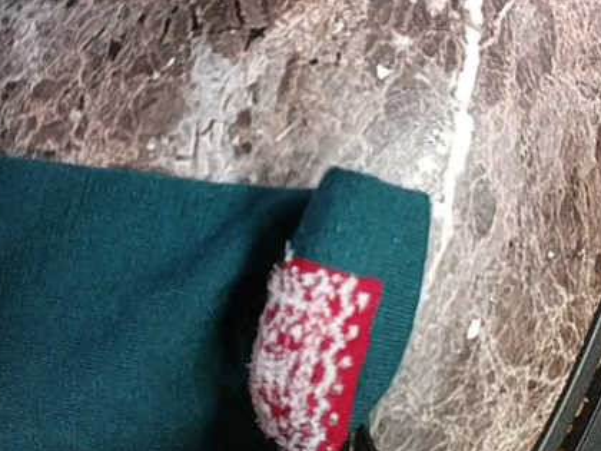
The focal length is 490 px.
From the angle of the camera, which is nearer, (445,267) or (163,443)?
(163,443)

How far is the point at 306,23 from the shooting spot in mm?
116

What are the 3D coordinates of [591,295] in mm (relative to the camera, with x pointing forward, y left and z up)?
(135, -91, -24)

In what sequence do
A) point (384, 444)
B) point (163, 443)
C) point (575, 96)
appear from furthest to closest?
point (575, 96) > point (384, 444) > point (163, 443)

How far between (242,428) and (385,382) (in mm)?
32

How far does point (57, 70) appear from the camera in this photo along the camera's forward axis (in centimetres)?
10.0

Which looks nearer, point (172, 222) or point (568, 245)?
point (172, 222)

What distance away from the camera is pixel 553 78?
0.136 metres

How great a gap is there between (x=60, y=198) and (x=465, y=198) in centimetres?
9.8

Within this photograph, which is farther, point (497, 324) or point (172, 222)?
point (497, 324)

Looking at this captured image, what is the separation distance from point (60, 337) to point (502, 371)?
0.111 m

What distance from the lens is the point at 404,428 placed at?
11.6 centimetres

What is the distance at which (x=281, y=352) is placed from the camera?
82mm

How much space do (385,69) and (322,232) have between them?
0.060 m

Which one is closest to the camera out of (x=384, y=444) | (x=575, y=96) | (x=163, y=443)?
(x=163, y=443)

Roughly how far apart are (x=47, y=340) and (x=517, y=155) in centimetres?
12.7

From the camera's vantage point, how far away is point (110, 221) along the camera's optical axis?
0.096 metres

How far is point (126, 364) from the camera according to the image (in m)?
0.092

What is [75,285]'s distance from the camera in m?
0.092

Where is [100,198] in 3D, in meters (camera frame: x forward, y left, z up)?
(0.096, 0.041, 0.005)

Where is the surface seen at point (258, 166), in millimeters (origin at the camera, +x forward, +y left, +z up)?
(111, 10, 13)

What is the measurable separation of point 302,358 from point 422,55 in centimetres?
8.7

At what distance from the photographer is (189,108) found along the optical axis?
4.23 inches
